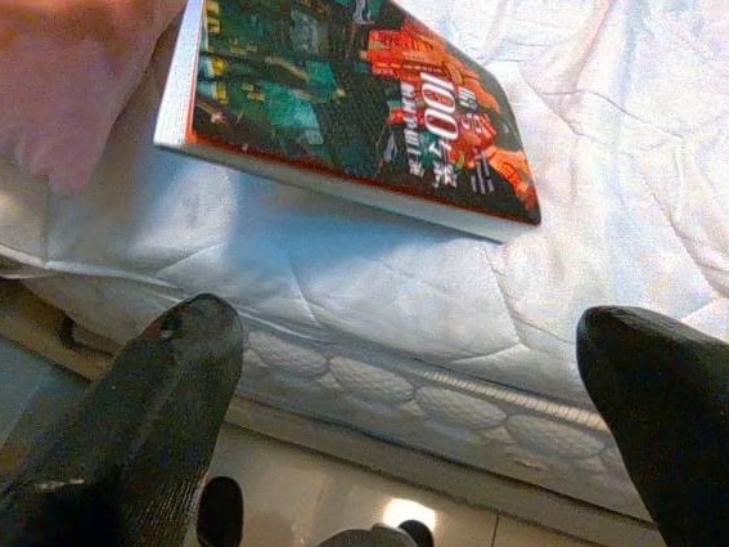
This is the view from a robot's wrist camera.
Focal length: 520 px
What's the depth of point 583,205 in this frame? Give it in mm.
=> about 292 millimeters
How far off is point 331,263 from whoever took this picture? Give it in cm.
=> about 31.6 centimeters
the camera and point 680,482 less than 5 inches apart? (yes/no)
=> yes
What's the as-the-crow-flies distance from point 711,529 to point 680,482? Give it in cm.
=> about 0.7 centimeters
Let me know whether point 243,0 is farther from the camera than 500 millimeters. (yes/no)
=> no
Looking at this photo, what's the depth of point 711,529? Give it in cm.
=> about 6.6 centimeters
